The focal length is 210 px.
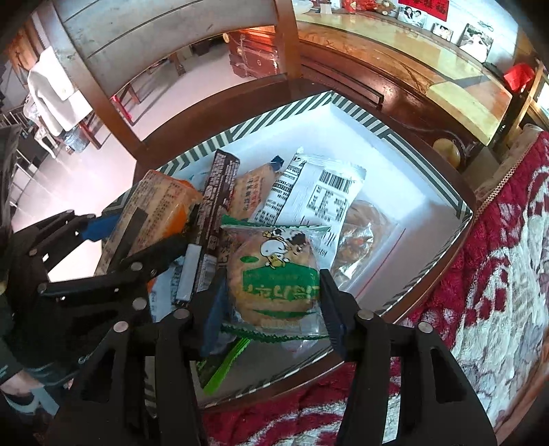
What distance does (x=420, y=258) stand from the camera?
15.2cm

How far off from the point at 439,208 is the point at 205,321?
0.220 m

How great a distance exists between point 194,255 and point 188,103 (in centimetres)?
135.1

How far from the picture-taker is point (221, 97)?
0.316 meters

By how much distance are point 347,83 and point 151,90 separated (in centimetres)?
173.2

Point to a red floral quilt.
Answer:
(498,274)

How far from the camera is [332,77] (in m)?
0.526

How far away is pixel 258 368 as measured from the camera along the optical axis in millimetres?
123

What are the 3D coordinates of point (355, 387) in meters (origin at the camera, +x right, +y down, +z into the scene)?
(0.024, 0.047, 0.044)

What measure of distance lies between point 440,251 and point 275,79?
1.228ft

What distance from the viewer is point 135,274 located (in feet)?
0.310

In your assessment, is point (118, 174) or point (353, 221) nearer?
point (353, 221)

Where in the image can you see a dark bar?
(216, 206)

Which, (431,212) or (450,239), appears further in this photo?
(431,212)

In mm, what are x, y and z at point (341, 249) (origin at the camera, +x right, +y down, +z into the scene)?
(46, 17, 136)

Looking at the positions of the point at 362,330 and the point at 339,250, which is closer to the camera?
the point at 362,330

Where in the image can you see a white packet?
(309, 196)

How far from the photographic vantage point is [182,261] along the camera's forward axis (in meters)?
0.143

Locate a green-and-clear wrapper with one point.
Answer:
[275, 274]

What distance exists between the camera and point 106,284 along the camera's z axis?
8.0 centimetres

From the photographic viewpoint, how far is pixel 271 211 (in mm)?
135
